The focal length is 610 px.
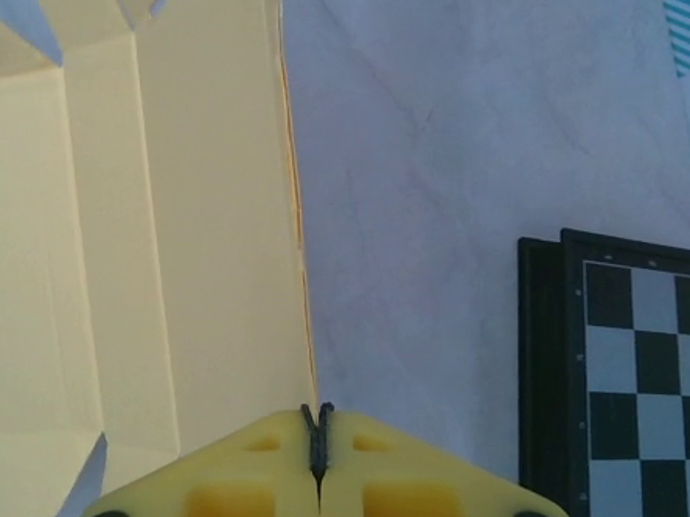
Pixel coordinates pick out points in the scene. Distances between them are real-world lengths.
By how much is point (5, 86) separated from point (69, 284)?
90 mm

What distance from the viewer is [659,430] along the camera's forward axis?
40.2 centimetres

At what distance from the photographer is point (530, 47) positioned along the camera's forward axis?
453 mm

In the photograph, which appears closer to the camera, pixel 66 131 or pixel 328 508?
pixel 328 508

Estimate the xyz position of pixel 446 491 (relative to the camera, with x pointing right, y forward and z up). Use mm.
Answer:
(11, 71, -26)

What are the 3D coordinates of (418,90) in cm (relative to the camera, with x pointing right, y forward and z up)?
(4.9, 40.6, 11.3)

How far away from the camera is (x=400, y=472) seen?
0.073 meters

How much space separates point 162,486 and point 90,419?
0.192 m

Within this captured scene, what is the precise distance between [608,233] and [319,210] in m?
0.232

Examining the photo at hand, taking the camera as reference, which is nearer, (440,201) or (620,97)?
(440,201)

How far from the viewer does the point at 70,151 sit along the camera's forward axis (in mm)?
245

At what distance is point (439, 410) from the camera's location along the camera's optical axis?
383mm

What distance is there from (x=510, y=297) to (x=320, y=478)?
1.191 feet

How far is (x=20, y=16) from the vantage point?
30.3 centimetres

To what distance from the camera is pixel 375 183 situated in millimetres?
383

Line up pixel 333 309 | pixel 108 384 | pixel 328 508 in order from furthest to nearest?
pixel 333 309, pixel 108 384, pixel 328 508

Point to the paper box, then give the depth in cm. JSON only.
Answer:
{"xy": [10, 281], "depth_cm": 24.4}

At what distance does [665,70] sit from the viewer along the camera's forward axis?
1.684 ft
